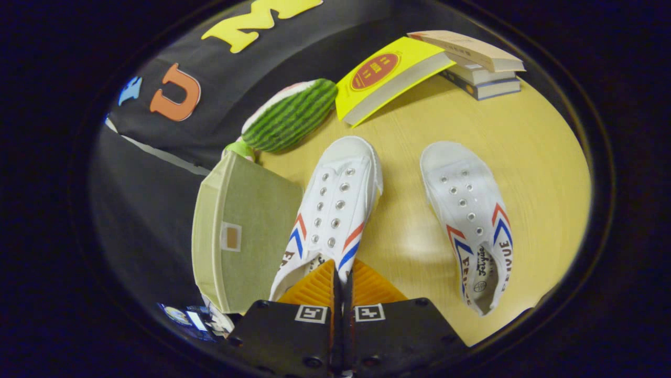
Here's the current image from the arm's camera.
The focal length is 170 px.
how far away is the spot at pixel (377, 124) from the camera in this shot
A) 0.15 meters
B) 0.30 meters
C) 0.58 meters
B
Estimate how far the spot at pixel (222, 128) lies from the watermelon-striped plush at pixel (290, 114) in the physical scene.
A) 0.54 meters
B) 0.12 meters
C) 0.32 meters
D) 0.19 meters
A
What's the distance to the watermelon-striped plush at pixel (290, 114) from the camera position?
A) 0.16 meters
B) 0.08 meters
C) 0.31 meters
C
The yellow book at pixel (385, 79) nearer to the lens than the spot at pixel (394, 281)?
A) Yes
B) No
B
